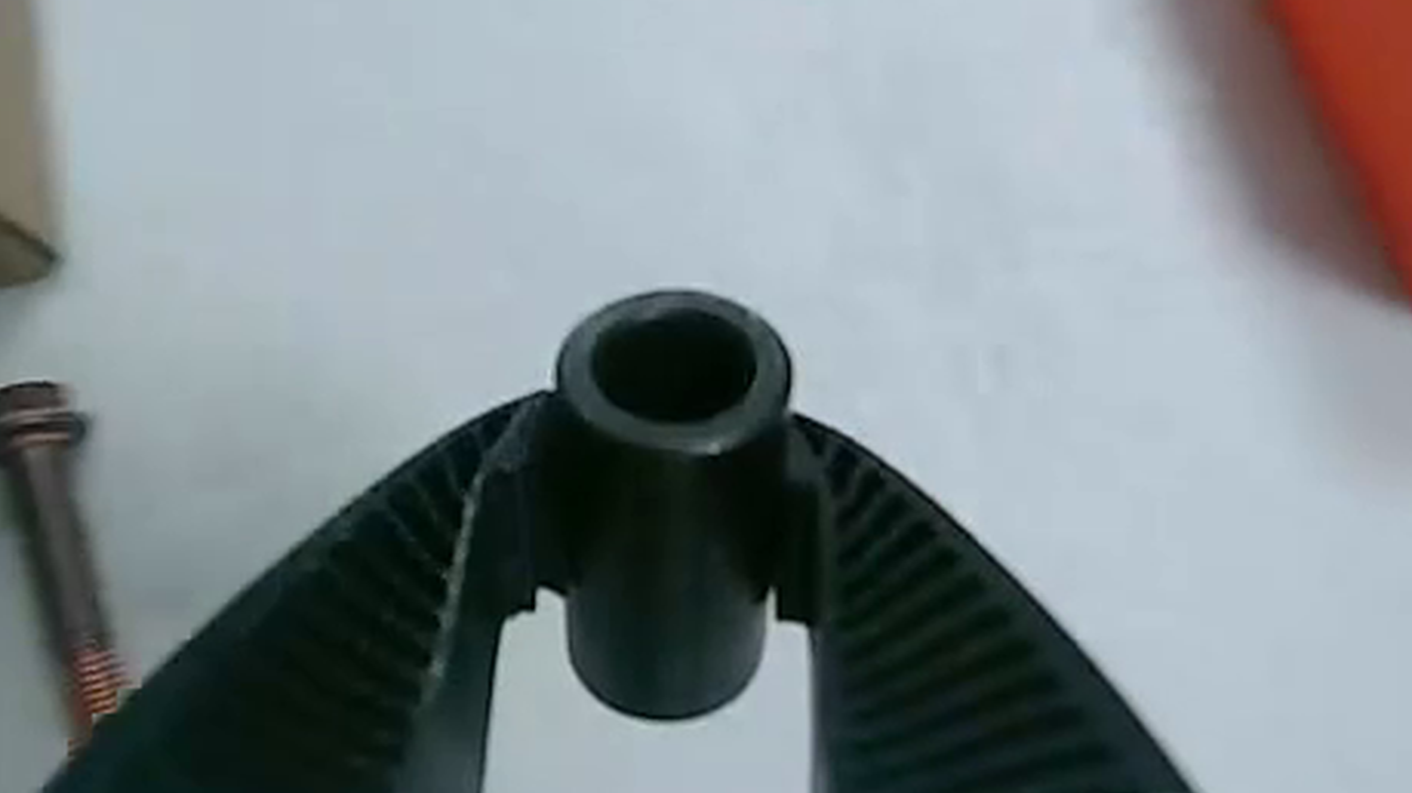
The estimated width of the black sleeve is 1 in.
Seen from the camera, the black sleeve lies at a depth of 5 in.
